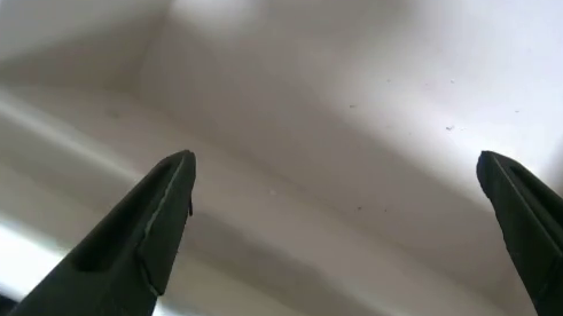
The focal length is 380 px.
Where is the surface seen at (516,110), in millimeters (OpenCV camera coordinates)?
(176, -36, 268)

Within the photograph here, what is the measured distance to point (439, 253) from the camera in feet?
0.928

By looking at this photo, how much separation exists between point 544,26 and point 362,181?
172 mm

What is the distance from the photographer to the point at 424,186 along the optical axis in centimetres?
27.9

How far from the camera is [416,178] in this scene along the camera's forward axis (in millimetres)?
279

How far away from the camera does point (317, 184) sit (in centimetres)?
27.9

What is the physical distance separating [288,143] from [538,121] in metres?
0.190

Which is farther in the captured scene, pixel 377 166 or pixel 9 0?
pixel 377 166

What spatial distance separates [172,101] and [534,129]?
26.9 centimetres

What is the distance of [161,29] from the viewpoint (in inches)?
10.27

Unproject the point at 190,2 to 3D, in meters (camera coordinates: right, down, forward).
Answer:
(-0.061, -0.104, 0.260)

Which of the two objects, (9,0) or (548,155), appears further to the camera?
(548,155)

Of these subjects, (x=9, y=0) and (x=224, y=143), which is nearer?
(x=9, y=0)

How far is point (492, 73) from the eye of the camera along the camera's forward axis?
0.265 meters

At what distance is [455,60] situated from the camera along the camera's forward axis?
26.5cm

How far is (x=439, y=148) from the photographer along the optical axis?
275 mm

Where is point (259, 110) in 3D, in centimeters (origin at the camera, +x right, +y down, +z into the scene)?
(-1.6, -3.4, 27.4)

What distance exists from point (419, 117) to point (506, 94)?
6.7 cm

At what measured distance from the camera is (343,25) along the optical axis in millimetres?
264

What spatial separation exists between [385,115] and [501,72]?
0.091 m

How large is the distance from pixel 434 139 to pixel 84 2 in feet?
0.767
